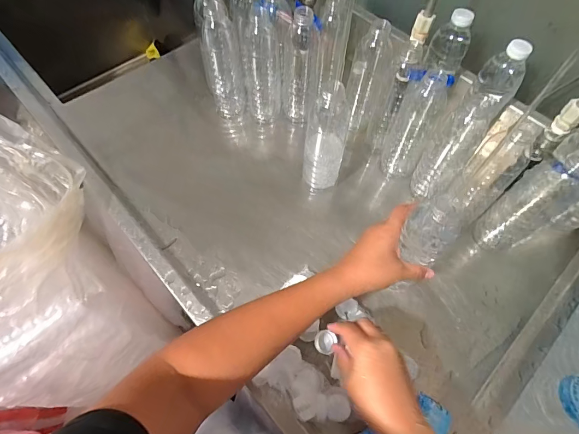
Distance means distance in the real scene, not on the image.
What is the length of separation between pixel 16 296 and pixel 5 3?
0.93 metres

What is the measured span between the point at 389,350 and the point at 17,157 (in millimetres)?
610

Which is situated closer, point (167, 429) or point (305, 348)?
point (167, 429)

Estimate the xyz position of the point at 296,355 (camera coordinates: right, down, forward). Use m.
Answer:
(0.009, 0.182, 0.457)

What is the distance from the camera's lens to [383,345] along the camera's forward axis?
374mm

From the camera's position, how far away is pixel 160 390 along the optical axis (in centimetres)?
28.8

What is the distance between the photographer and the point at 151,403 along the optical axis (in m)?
0.28

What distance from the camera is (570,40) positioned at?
1.907 feet

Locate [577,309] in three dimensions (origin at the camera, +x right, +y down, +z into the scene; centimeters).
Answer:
(42.5, 13.7, 51.4)

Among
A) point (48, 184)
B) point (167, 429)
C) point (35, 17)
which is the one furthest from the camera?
point (35, 17)

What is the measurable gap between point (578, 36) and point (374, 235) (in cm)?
51.4

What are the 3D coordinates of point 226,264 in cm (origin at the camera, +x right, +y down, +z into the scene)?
(-9.9, 7.5, 55.2)

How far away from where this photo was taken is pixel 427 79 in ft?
1.56

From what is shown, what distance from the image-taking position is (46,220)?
1.649ft

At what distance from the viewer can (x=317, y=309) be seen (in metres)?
0.38

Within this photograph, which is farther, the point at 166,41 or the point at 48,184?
the point at 166,41

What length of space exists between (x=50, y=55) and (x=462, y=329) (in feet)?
4.51

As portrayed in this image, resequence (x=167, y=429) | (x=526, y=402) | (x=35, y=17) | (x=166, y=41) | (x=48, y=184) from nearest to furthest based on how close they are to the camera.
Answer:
(x=167, y=429)
(x=526, y=402)
(x=48, y=184)
(x=35, y=17)
(x=166, y=41)

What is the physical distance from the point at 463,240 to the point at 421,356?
0.21m

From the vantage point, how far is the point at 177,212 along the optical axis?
589mm

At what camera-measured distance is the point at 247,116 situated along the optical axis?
2.329ft

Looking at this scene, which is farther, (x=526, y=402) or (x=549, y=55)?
(x=549, y=55)

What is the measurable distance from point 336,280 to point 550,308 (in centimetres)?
35.9
